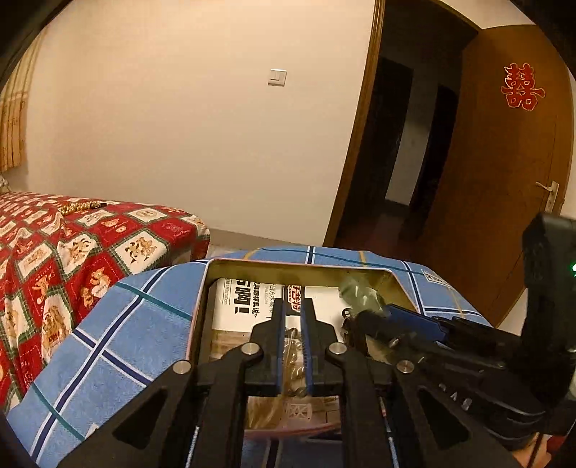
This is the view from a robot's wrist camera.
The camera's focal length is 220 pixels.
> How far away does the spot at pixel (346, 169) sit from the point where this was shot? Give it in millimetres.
1147
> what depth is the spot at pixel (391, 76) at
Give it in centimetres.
195.8
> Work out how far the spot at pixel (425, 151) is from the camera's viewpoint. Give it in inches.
96.5
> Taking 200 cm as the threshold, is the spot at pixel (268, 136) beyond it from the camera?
No
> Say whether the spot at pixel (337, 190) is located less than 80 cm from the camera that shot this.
No
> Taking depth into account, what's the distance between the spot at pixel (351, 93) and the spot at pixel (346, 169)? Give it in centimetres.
43.4
